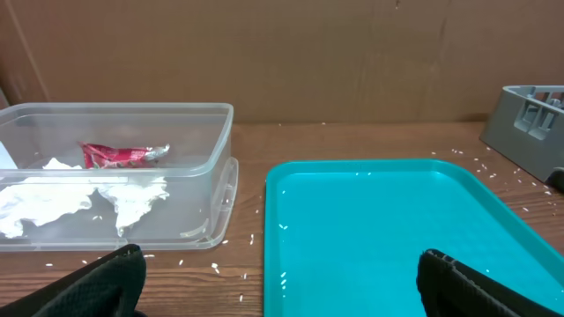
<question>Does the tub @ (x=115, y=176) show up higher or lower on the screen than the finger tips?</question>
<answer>higher</answer>
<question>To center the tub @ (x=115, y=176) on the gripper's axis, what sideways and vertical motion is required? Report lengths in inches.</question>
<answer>left: 6.0, then down: 2.2</answer>
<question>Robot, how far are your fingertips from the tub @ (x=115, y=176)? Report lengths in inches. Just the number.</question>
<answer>8.7</answer>
